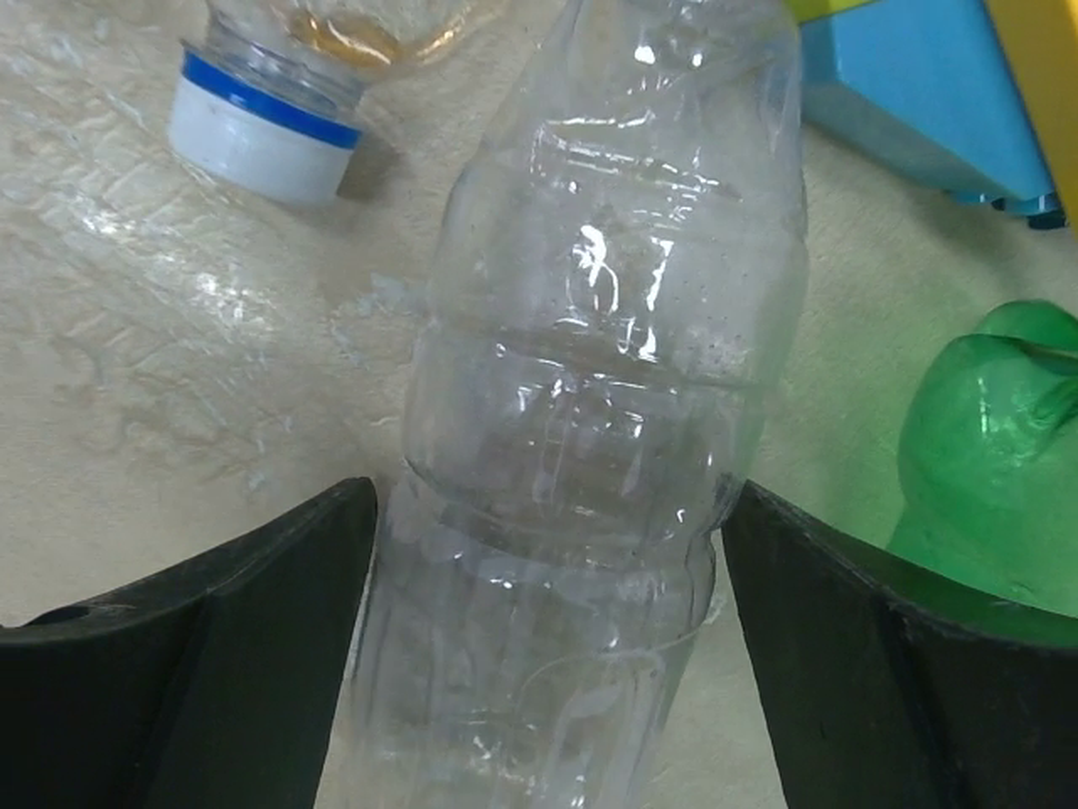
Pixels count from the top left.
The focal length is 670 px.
The real-world width of the cap at (238, 130) is close to 16 millimetres.
The green bottle at (989, 430) has a depth from the camera of 115 millimetres.
